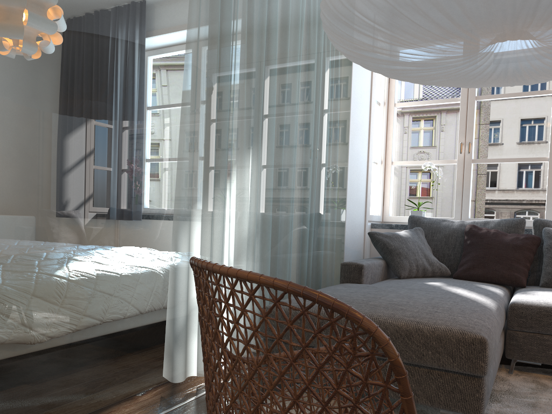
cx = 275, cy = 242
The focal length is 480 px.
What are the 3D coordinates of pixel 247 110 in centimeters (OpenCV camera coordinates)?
(-14, -65, 235)

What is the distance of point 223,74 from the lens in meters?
2.16

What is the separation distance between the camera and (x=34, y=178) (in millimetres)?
1383

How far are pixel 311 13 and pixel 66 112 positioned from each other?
196cm

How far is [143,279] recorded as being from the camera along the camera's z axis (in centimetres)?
179

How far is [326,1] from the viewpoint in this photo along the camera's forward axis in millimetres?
1733

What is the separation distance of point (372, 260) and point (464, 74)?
4.70 ft

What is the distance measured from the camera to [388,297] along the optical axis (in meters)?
2.33

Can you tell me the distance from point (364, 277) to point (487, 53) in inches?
57.4

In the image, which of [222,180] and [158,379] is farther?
[222,180]

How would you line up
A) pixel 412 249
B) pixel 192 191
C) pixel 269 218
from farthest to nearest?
pixel 412 249, pixel 269 218, pixel 192 191

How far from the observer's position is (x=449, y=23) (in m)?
1.56

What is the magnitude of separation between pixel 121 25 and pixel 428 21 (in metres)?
1.03

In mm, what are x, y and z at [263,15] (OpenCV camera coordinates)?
(-62, -1160, 2432)

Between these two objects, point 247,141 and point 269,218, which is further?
point 269,218

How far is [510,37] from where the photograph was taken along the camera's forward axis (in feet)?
5.34

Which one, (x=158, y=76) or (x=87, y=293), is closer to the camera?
(x=87, y=293)

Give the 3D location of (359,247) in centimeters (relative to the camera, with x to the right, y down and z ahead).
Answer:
(69, 4, 392)

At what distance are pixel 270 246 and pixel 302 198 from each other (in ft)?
1.57

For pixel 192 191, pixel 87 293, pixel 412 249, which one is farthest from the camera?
pixel 412 249

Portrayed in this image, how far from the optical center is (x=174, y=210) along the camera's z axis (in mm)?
1918

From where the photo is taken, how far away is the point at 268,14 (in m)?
2.47

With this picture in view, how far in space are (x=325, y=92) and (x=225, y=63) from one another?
3.79 ft
